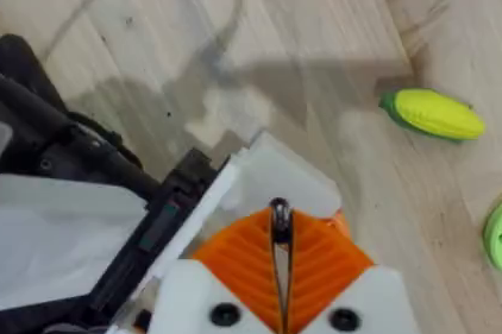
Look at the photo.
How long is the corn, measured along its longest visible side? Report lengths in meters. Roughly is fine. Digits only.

0.09

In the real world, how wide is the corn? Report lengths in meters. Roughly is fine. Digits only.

0.03

